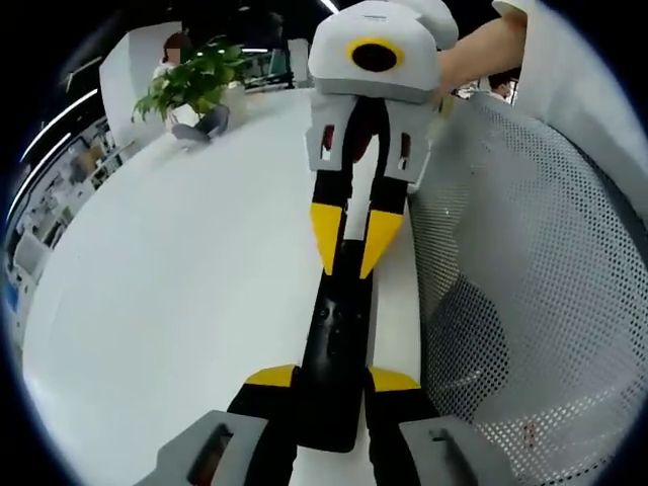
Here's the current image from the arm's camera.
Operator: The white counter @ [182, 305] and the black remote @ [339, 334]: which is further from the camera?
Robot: white counter
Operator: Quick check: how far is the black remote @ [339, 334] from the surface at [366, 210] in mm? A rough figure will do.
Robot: 143
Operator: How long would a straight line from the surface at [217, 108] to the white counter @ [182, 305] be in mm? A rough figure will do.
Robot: 561
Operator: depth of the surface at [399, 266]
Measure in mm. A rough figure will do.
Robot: 179
